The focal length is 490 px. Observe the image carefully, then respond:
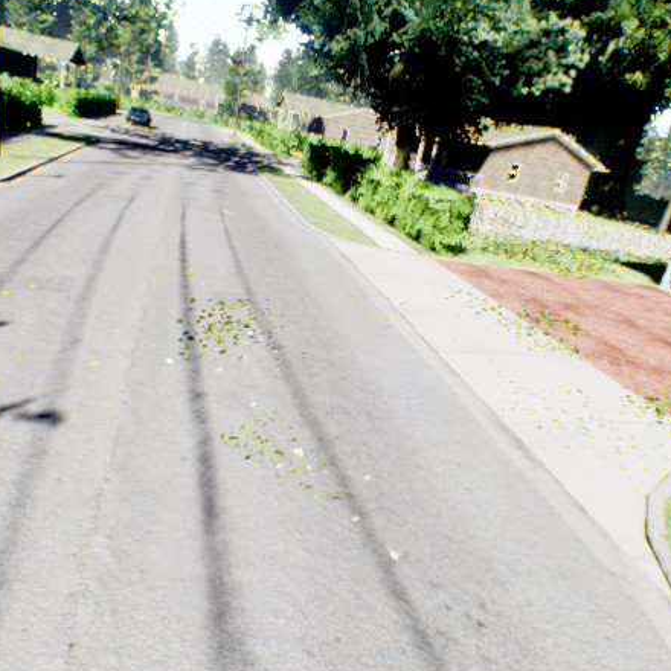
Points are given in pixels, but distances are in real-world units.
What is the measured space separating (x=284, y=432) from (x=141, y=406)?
5.21ft

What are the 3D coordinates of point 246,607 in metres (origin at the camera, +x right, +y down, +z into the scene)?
(-0.61, 1.87, 3.59)

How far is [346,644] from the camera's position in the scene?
3478 mm

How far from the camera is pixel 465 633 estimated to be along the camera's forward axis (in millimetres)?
3698

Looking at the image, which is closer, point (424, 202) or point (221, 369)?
point (221, 369)

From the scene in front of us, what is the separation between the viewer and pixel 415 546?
4.36 m

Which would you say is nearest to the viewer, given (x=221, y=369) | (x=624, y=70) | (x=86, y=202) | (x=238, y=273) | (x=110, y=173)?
(x=221, y=369)

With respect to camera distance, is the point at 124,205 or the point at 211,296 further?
the point at 124,205

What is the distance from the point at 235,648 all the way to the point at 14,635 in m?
1.32

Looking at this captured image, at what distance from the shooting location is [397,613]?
375 centimetres

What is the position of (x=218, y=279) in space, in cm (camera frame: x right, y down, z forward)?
(-230, -115, 971)

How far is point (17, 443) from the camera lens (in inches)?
182

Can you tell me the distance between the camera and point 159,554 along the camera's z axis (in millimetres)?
3854

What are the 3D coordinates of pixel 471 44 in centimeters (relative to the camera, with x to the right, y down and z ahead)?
(450, -958, 1515)

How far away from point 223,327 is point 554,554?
5.35m

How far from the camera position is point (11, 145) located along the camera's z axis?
64.3 feet

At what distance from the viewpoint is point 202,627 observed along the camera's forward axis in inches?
134

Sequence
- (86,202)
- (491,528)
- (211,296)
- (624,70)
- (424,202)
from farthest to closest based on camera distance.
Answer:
1. (624,70)
2. (424,202)
3. (86,202)
4. (211,296)
5. (491,528)

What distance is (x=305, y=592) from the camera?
149 inches

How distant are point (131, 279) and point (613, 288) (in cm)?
1528

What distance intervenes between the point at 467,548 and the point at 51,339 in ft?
18.1

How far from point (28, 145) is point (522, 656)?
79.9 ft

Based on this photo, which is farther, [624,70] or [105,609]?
[624,70]
